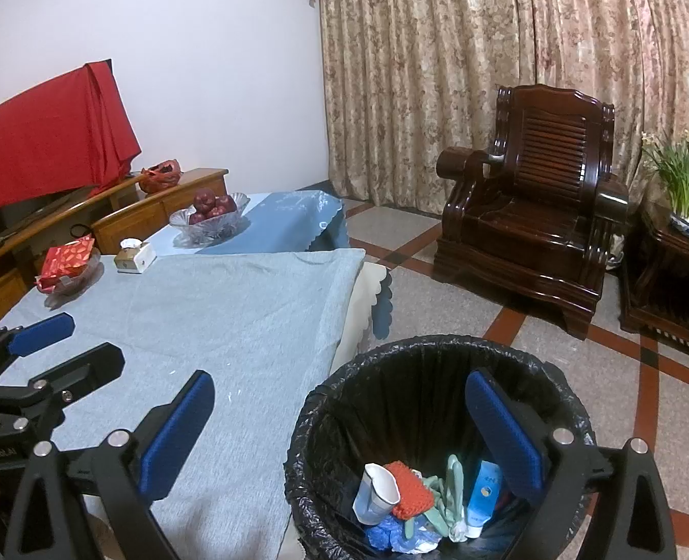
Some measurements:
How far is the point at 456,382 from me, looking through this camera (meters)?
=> Roughly 0.409 m.
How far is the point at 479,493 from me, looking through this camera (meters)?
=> Roughly 0.378 m.
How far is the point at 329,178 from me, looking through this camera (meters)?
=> Roughly 2.814 m.
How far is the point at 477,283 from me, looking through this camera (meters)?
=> Roughly 1.448 m.
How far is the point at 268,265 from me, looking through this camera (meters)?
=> Roughly 0.667 m.
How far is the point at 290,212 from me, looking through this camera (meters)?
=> Roughly 1.030 m.
